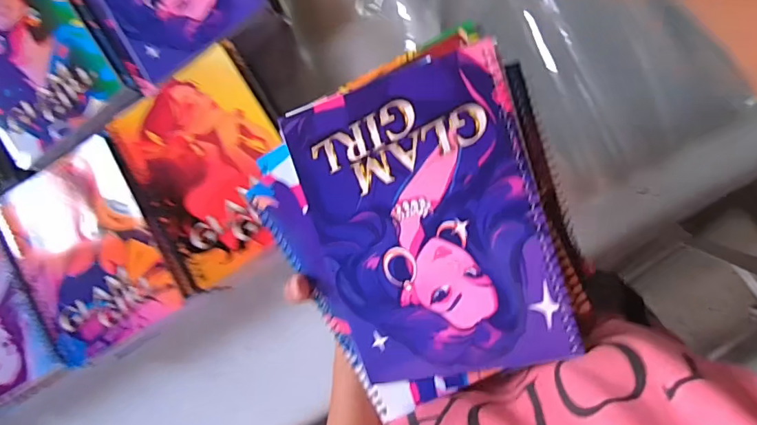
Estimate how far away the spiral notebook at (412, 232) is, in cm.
30.1
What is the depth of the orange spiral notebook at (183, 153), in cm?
46.7
